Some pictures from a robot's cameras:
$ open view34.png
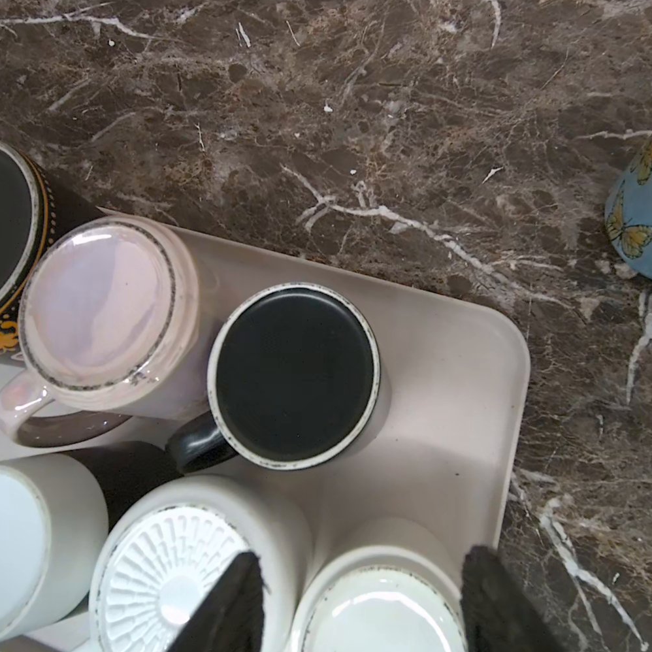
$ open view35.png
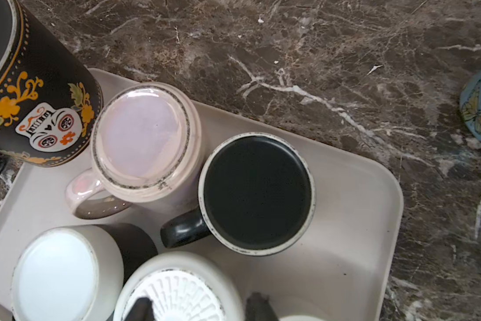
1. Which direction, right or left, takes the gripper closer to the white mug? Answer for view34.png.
left
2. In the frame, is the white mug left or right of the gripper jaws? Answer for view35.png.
left
